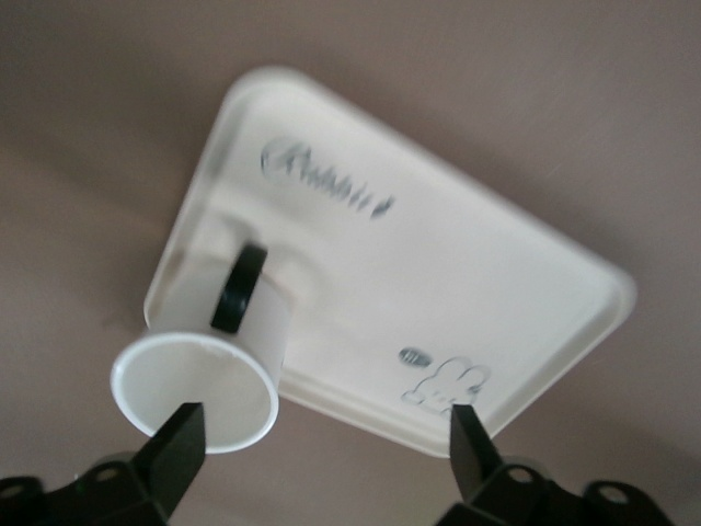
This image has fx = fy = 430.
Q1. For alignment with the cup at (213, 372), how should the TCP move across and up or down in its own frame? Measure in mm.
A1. Shift 90 millimetres to the left and 24 millimetres down.

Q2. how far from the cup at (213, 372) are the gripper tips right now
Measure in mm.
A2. Looks like 165 millimetres.

